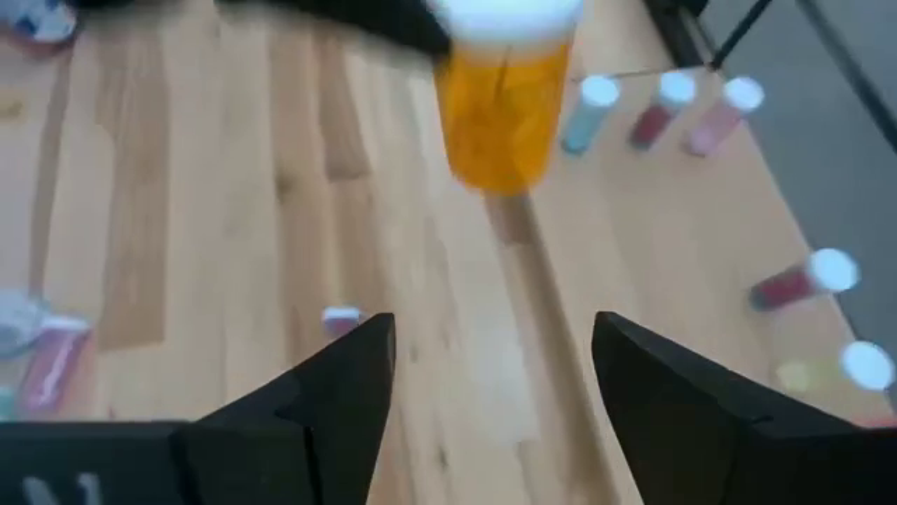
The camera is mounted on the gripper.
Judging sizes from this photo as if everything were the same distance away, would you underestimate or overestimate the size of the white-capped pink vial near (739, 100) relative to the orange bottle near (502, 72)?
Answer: Underestimate.
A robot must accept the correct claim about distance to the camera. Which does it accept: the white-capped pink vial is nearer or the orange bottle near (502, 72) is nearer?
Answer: The orange bottle is nearer.
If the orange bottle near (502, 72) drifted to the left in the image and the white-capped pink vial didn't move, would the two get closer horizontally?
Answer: No.
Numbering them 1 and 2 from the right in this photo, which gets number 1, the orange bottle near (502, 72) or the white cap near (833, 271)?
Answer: The white cap.
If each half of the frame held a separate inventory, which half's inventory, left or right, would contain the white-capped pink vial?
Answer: Right.
